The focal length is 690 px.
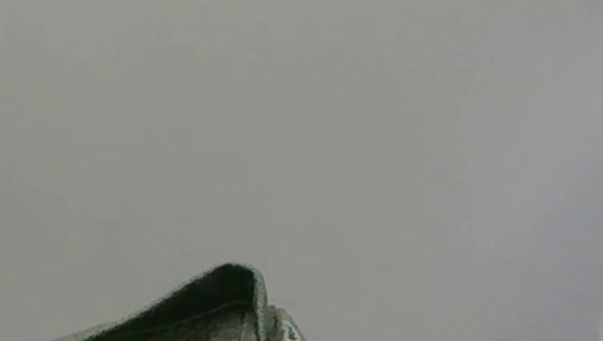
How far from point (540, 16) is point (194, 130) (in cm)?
35.2

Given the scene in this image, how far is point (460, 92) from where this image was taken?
0.683 meters

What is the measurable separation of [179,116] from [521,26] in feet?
1.125

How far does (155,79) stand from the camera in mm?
669

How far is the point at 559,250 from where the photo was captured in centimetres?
70.6

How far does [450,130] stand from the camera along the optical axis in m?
0.687

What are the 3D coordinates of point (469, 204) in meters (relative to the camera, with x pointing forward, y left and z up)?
(0.697, -0.168, -0.035)

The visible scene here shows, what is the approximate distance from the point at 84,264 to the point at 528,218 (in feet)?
1.485

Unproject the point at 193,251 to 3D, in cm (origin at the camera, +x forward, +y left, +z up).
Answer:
(69.0, 11.0, -8.3)

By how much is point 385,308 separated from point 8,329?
39.2 centimetres

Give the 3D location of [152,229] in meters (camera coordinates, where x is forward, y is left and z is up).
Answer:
(0.685, 0.151, -0.060)

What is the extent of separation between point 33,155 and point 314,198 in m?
0.283

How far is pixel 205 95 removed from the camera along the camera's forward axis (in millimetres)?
673

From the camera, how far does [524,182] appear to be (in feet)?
2.285

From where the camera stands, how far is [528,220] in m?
0.701

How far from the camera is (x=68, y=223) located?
2.235 ft

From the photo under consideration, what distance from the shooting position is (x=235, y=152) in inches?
26.80

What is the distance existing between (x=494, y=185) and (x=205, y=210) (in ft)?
0.954
